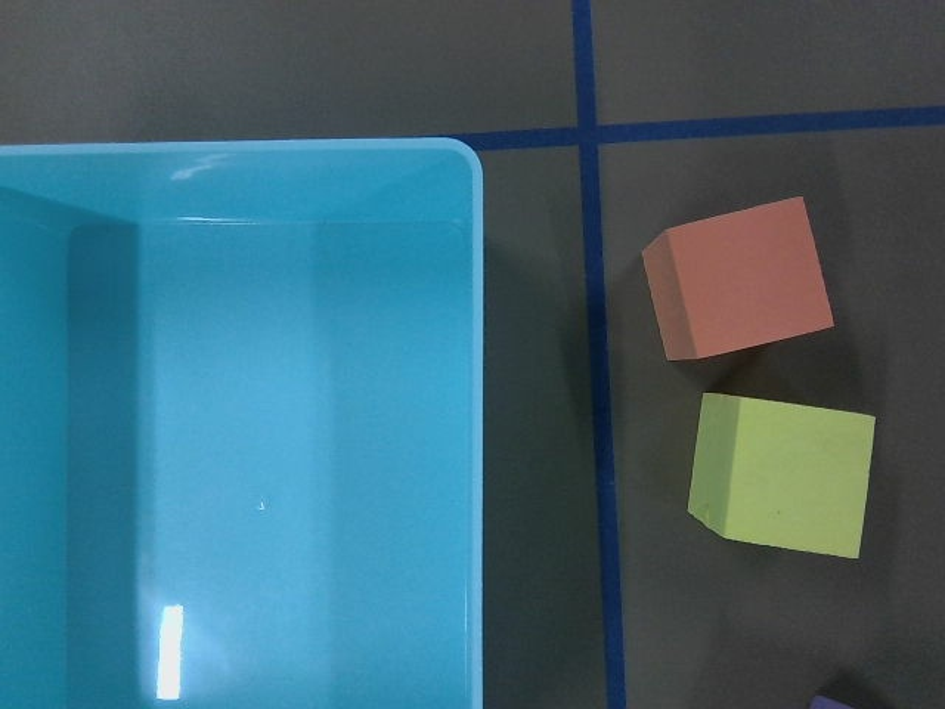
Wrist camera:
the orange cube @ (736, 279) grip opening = 0.078 m
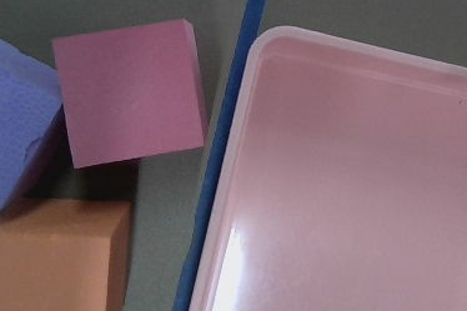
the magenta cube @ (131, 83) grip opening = 0.059 m
